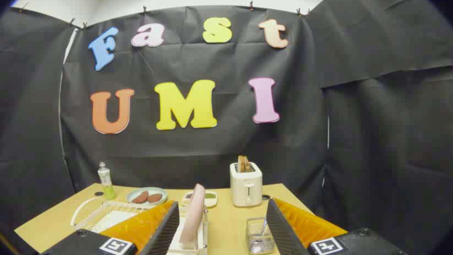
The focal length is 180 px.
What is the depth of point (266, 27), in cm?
97.8
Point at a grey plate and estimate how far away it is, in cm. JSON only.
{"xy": [147, 196], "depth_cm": 72.3}
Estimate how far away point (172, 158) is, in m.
0.960
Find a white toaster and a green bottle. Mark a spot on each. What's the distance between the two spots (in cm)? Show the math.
White toaster: at (246, 183), depth ≈ 65.7 cm
Green bottle: at (105, 182), depth ≈ 66.5 cm
Offset in the image plane ≈ 64.3 cm
Depth offset = 66.5 − 65.7 = 0.8 cm
Total distance = √(offset in the image plane² + depth offset²) = √(64.3² + 0.8²) = 64.3 cm
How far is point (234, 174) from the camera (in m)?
0.673
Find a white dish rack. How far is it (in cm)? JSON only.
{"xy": [195, 252], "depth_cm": 34.5}
